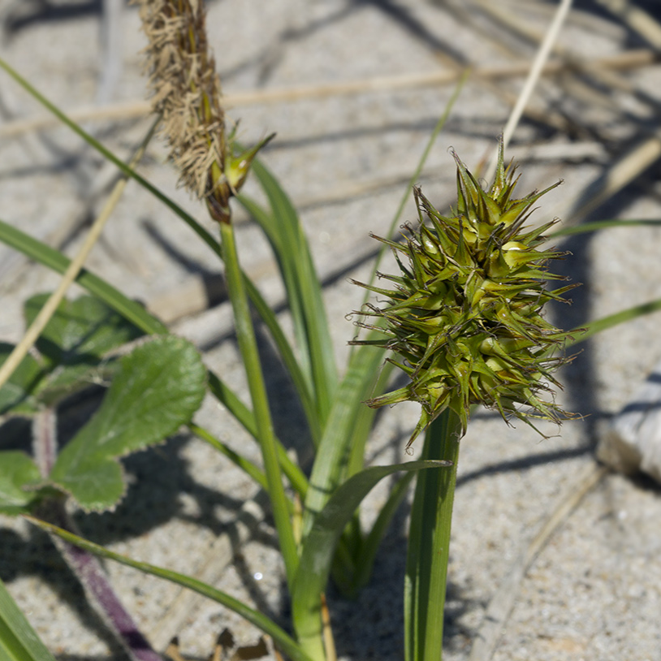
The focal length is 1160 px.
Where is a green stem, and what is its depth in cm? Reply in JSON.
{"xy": [257, 399], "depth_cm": 21.1}
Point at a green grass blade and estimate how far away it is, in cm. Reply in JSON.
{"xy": [356, 380], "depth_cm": 23.2}
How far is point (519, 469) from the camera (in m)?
0.288
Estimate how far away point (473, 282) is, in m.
0.157
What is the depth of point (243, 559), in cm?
26.6
